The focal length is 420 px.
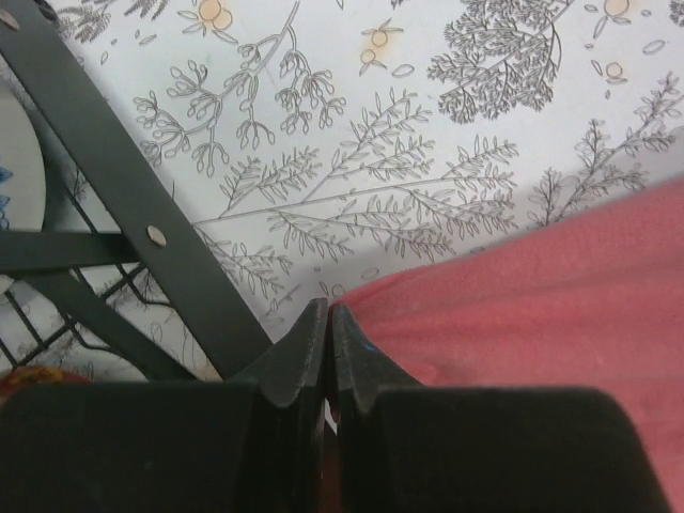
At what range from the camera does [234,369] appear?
0.436ft

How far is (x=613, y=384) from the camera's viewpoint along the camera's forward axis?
0.17m

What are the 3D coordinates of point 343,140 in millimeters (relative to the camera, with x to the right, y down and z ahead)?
(4, -53, 187)

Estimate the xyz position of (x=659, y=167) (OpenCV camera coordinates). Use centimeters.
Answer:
(13.3, -3.8, 16.9)

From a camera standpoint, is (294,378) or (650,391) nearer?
(294,378)

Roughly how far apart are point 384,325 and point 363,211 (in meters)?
0.05

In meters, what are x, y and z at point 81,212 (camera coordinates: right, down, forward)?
(-0.114, -0.022, 0.188)

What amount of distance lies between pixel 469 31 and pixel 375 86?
4.5 centimetres

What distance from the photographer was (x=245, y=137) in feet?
0.63

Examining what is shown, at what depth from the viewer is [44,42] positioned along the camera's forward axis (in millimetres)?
163

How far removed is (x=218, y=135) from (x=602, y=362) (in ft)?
0.63

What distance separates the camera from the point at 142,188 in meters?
0.16

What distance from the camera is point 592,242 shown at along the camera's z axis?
6.50 inches

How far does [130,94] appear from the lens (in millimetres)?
200

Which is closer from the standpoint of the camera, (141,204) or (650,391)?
(141,204)

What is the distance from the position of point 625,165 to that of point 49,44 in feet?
0.78

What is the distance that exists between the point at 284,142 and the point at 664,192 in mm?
158

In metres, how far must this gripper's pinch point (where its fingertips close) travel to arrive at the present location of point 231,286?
0.05

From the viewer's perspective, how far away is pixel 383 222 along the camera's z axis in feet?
0.61

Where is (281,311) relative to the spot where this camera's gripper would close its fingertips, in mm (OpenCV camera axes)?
(-23, 6, 46)

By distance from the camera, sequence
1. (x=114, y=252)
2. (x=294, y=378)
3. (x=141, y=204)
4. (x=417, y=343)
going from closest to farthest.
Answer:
(x=294, y=378) < (x=114, y=252) < (x=141, y=204) < (x=417, y=343)

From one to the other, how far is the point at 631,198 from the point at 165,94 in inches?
8.21

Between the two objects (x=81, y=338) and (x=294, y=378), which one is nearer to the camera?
(x=294, y=378)

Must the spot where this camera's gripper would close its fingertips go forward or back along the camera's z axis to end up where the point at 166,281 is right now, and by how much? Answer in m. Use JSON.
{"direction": "back", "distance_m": 0.018}

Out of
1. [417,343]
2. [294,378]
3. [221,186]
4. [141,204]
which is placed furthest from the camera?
[221,186]

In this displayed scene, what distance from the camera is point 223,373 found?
0.13 m

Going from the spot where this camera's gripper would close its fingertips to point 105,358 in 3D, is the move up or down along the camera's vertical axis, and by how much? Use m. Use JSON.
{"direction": "down", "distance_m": 0.027}
